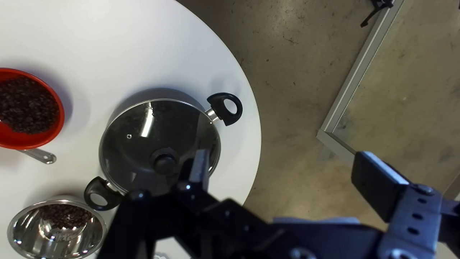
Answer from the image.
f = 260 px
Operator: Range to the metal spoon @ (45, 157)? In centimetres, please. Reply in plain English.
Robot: It's about 59.1cm away.
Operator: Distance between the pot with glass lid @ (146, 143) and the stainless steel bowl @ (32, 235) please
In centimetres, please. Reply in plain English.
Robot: Around 35.8cm, point to point.
